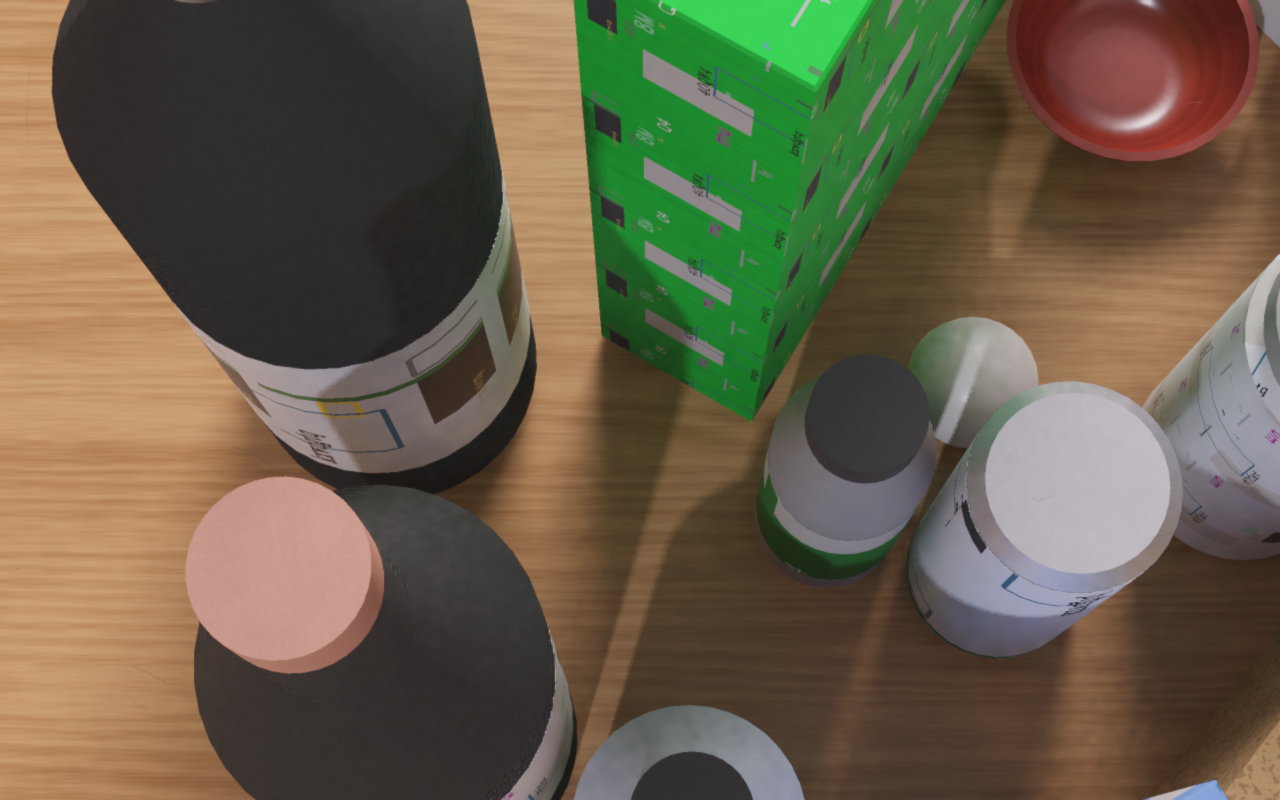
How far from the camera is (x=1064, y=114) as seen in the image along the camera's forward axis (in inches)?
26.46

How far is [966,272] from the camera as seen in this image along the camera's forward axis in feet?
2.19

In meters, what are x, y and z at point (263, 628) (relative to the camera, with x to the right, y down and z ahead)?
(-0.060, 0.037, 0.337)

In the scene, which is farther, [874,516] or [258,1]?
[874,516]

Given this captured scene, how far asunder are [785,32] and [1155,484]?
0.571 ft

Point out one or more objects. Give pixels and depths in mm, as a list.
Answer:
- bowl (1134, 71): 678 mm
- bottle (373, 649): 368 mm

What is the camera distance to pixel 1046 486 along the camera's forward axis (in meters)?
0.51

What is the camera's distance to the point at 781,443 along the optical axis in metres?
0.55

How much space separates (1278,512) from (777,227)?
18.4 cm

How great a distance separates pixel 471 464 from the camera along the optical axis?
2.089 feet

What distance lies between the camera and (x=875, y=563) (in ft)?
2.04

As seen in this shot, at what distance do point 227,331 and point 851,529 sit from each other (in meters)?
0.17

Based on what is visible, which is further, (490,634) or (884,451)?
(884,451)

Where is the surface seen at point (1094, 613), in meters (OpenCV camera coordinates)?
(0.138, 0.065, 0.639)

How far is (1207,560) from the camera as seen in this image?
643 millimetres

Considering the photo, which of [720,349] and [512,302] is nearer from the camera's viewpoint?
[512,302]

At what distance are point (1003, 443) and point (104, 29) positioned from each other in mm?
237

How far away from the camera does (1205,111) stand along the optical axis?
0.67 m
